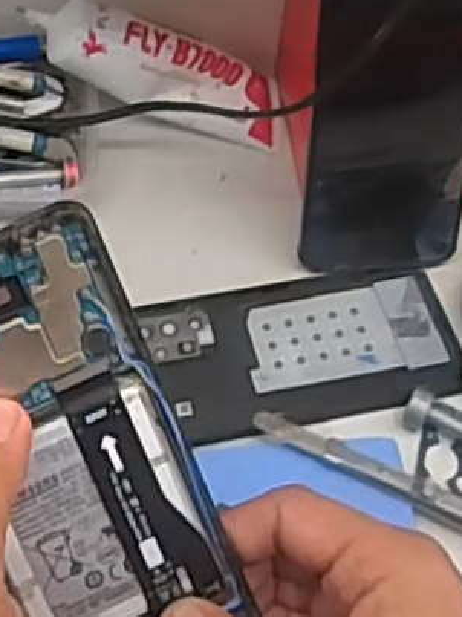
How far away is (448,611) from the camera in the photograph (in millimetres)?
307

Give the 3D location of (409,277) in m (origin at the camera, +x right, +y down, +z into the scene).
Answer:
(0.088, -0.016, 0.493)

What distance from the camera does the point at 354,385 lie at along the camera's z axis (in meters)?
0.456

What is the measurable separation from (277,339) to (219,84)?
0.145 meters

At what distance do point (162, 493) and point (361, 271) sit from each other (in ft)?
0.691

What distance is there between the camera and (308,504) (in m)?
0.332

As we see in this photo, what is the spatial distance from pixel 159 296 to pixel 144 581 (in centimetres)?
18.0

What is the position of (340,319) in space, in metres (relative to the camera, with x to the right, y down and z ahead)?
(0.052, 0.004, 0.477)

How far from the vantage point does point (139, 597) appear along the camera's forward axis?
0.322 metres

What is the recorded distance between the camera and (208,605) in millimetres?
325

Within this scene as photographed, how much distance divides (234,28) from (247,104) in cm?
4.9

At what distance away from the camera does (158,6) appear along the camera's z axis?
0.505 metres

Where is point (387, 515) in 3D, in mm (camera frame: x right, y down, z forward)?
(63, 82, 421)

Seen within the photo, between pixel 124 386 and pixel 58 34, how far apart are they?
0.237 metres

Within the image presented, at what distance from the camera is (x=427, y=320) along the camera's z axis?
1.574ft

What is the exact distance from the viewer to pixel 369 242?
1.675 ft

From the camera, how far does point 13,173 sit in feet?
1.557

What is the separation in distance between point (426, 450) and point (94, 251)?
0.215m
